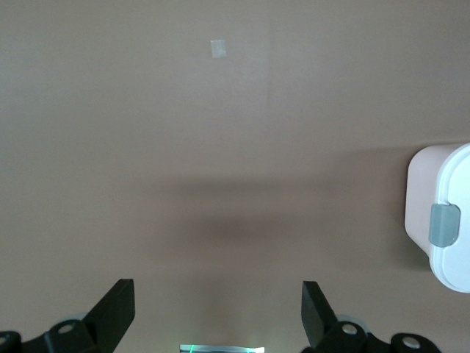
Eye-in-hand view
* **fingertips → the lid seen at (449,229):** 0.408 metres
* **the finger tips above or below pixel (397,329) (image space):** above
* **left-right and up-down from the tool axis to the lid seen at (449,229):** right by 0.322 metres and down by 0.033 metres
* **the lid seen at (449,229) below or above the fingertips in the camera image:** above
